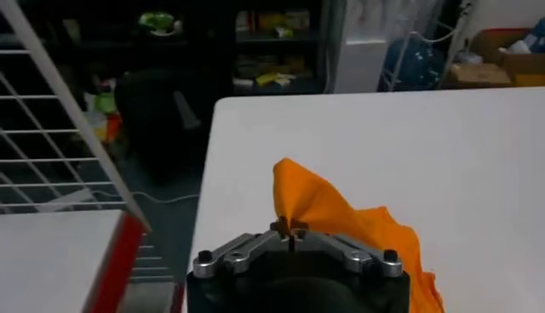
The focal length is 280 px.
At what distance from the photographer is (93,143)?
1.170 feet

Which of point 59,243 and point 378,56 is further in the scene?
point 378,56

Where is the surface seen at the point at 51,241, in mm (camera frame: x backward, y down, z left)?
(-411, 123, 332)

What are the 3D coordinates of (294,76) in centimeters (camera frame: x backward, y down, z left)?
(-193.1, -57.3, -13.2)

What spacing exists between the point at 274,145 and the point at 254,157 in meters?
0.049

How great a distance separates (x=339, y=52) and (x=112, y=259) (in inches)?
62.37

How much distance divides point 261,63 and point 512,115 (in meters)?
1.565

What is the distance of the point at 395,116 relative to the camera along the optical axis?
59.3 cm

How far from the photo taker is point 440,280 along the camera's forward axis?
356mm

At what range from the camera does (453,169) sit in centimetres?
48.7

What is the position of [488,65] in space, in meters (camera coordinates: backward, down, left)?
(-1.804, -0.613, -1.391)

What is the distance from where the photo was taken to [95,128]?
4.926 ft

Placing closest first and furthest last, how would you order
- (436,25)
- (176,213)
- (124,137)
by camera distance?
(176,213)
(124,137)
(436,25)

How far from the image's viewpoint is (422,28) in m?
1.936

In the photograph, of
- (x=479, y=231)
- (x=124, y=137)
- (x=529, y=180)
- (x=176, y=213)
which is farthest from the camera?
(x=124, y=137)

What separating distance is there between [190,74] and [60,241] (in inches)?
29.84

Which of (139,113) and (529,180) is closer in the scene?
(529,180)

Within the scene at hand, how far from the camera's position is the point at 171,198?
4.569ft

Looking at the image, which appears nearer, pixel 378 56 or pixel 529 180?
pixel 529 180

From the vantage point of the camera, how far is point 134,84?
0.941 meters

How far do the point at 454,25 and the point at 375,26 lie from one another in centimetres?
56.3

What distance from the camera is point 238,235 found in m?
0.405

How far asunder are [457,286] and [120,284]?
461mm
